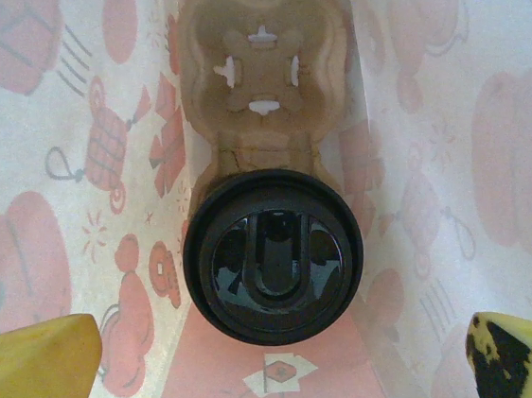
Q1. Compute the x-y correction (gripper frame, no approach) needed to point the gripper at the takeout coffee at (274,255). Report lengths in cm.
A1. Left by 0.3 cm, down by 2.8 cm

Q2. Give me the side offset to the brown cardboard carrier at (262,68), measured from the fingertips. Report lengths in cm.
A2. Left by 1.3 cm

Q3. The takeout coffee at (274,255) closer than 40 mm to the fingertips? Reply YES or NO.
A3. NO

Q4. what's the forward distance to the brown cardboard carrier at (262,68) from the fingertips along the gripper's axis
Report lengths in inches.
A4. 8.6 in

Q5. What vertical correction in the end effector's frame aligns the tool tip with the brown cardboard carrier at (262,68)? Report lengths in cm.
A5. Up by 3.4 cm

